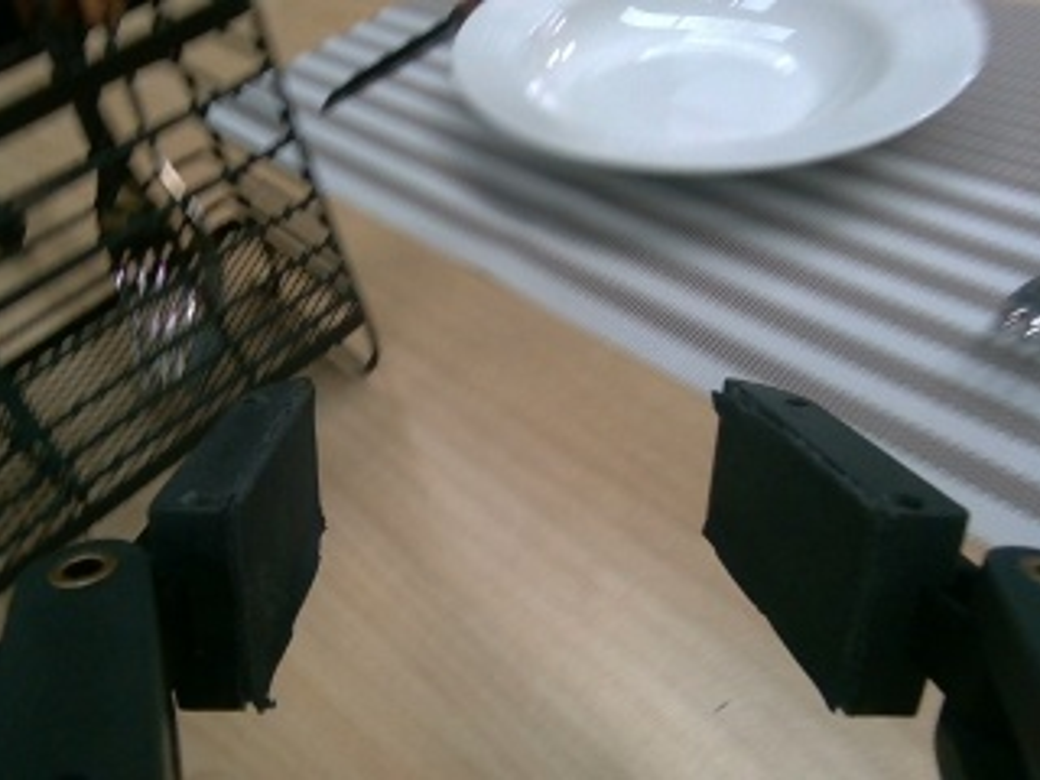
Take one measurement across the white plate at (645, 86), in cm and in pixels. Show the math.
Real size ~ 18.7 cm
Opposite edges: (459, 86), (963, 86)
Size in the image = 963 - 459 = 504 px
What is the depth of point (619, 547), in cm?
19.5
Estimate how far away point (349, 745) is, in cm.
17.3
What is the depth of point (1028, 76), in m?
0.303
